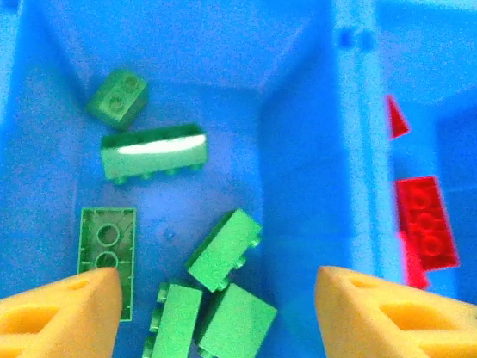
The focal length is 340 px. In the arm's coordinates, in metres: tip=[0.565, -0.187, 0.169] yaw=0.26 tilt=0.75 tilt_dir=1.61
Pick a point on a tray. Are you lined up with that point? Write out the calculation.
Tray: pixel (301, 140)
Spot straight below the gripper: (174, 267)
Gap right in the image ≈ 0.060 m
Gap up in the image ≈ 0.068 m
Image right, in the arm's axes = (cos(yaw), sin(yaw)) = (cos(0.26), sin(0.26)) = (0.966, 0.257)
Image up, in the arm's axes = (-sin(yaw), cos(yaw)) = (-0.257, 0.966)
Move = gap right · image right + gap up · image up = 0.060 · (0.966, 0.257) + 0.068 · (-0.257, 0.966) = (0.040, 0.081) m
Target = tip + move = (0.565, -0.187) + (0.040, 0.081) = (0.605, -0.106) m
Length of the move = √(0.040² + 0.081²) = 0.090 m
Lined up (within 0.02 m)? 0.090 ≥ 0.02, so no
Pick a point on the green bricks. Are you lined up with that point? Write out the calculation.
Green bricks: pixel (224, 251)
Spot straight below the gripper: (174, 267)
Gap right in the image ≈ 0.025 m
Gap up in the image ≈ 0.010 m
Image right, in the arm's axes = (cos(yaw), sin(yaw)) = (cos(0.26), sin(0.26)) = (0.966, 0.257)
Image up, in the arm's axes = (-sin(yaw), cos(yaw)) = (-0.257, 0.966)
Move = gap right · image right + gap up · image up = 0.025 · (0.966, 0.257) + 0.010 · (-0.257, 0.966) = (0.022, 0.016) m
Target = tip + move = (0.565, -0.187) + (0.022, 0.016) = (0.587, -0.171) m
Length of the move = √(0.022² + 0.016²) = 0.027 m
Lined up (within 0.02 m)? 0.027 ≥ 0.02, so no
